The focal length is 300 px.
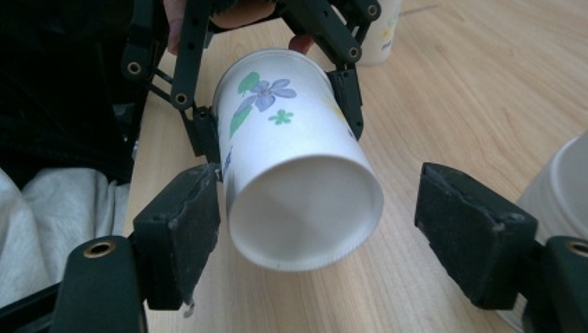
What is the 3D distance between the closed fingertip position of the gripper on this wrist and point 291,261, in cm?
3.2

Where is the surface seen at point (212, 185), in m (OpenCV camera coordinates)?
(-0.024, 0.006, 0.088)

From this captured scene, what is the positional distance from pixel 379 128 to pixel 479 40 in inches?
7.07

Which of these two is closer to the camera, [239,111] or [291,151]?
[291,151]

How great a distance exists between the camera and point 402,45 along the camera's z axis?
356 mm

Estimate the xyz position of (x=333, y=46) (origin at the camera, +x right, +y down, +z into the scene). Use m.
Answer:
(0.020, -0.060, 0.151)

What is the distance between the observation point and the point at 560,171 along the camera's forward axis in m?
0.118

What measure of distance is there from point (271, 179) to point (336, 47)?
0.287 feet

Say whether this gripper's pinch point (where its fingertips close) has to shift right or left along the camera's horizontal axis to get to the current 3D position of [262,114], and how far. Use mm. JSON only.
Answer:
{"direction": "left", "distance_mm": 20}

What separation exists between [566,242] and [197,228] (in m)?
0.084

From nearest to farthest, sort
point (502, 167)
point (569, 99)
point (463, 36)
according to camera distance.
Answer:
point (502, 167) → point (569, 99) → point (463, 36)

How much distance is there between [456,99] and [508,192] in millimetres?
107

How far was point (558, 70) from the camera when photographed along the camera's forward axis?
292 mm

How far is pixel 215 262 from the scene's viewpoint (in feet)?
0.725

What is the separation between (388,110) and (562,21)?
24.1 centimetres

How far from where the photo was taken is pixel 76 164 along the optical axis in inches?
11.79

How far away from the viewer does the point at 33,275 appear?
0.199 m

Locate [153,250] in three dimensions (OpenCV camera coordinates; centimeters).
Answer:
(-3.1, 1.9, 6.7)

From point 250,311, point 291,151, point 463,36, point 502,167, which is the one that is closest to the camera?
point 291,151

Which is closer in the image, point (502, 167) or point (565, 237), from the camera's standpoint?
point (565, 237)

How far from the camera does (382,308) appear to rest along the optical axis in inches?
7.32

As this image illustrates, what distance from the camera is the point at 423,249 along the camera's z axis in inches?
8.06

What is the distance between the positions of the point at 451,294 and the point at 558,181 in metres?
0.099

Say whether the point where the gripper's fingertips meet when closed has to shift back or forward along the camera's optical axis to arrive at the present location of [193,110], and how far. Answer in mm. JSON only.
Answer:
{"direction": "forward", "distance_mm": 26}

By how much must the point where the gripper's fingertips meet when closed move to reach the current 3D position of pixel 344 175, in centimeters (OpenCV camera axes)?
(0.8, -0.3, -1.3)

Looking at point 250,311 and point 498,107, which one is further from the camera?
point 498,107

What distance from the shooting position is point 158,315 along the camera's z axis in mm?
204
